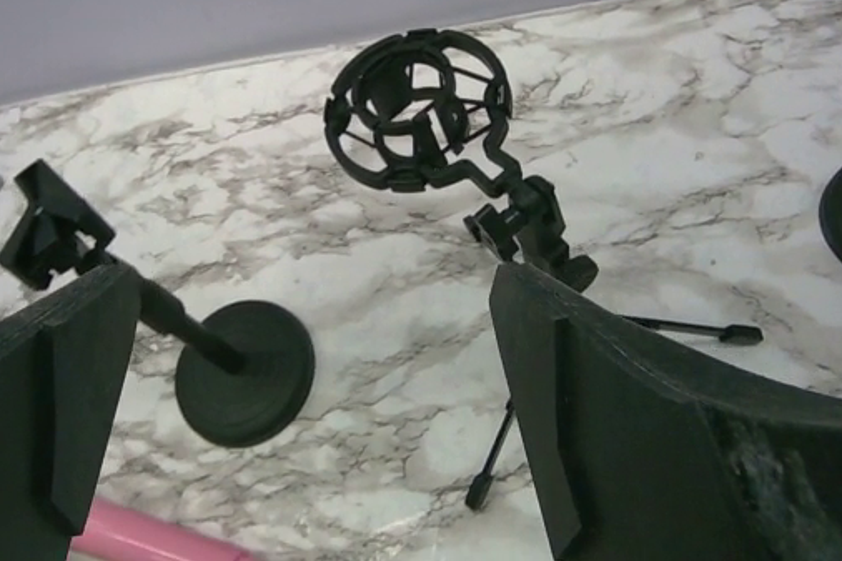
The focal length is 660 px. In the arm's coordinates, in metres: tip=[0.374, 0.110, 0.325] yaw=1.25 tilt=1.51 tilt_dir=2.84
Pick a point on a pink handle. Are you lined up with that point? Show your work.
Pink handle: pixel (130, 540)
Going straight down, the gripper lands at: (500, 522)
Offset right in the picture ≈ -0.232 m
Offset up in the picture ≈ -0.001 m
Picture right, in the arm's axes = (cos(yaw), sin(yaw)) = (cos(1.25), sin(1.25)) = (0.315, 0.949)
Picture up, in the arm's axes = (-sin(yaw), cos(yaw)) = (-0.949, 0.315)
Move = offset right * picture right + offset up * picture up = -0.232 * (0.315, 0.949) + (-0.001) * (-0.949, 0.315) = (-0.072, -0.220) m
Target = tip + move = (0.374, 0.110) + (-0.072, -0.220) = (0.302, -0.110) m
Length of the move = sqrt((-0.072)^2 + (-0.220)^2) = 0.231 m
Lined up (within 0.02 m)? 0.231 >= 0.02, so no
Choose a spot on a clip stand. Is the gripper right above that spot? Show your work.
Clip stand: pixel (245, 365)
Going straight down, the gripper lands at: (500, 522)
Offset right in the picture ≈ -0.163 m
Offset up in the picture ≈ 0.111 m
Picture right, in the arm's axes = (cos(yaw), sin(yaw)) = (cos(1.25), sin(1.25)) = (0.315, 0.949)
Picture up, in the arm's axes = (-sin(yaw), cos(yaw)) = (-0.949, 0.315)
Move = offset right * picture right + offset up * picture up = -0.163 * (0.315, 0.949) + 0.111 * (-0.949, 0.315) = (-0.157, -0.120) m
Target = tip + move = (0.374, 0.110) + (-0.157, -0.120) = (0.217, -0.010) m
Length of the move = sqrt((-0.157)^2 + (-0.120)^2) = 0.198 m
Lined up (within 0.02 m)? 0.198 >= 0.02, so no
